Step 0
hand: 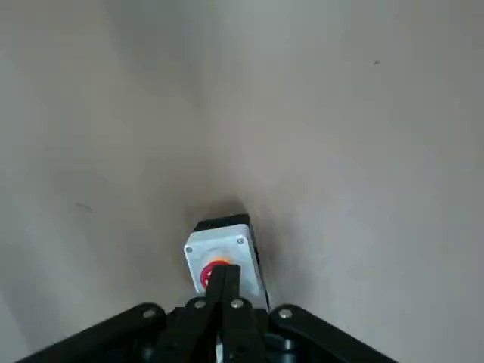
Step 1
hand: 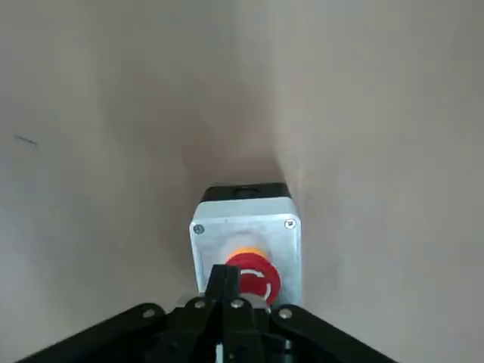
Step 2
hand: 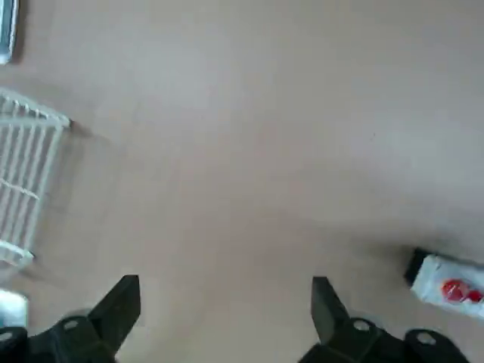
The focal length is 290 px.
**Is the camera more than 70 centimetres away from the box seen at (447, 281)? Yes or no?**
No

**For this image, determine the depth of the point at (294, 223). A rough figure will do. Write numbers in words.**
Fifty-five centimetres

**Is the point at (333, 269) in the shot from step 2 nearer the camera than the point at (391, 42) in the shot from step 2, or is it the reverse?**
The point at (391, 42) in the shot from step 2

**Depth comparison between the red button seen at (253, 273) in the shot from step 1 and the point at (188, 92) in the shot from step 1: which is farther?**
The point at (188, 92) in the shot from step 1

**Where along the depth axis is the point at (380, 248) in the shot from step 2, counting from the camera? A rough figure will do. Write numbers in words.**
Fifty-five centimetres

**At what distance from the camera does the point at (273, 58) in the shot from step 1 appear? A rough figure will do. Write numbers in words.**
Twenty-one centimetres

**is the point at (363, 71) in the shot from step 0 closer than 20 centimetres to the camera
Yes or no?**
No

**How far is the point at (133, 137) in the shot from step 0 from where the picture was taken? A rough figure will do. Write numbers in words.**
Thirty-six centimetres

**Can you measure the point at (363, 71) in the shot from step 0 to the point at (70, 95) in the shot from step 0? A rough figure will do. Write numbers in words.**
Thirty-four centimetres

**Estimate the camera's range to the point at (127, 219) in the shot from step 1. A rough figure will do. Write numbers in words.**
Twenty-six centimetres

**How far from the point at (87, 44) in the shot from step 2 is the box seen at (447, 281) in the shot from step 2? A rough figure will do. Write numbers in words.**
Seventy-three centimetres

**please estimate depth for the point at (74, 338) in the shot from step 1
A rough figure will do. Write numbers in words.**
Nine centimetres

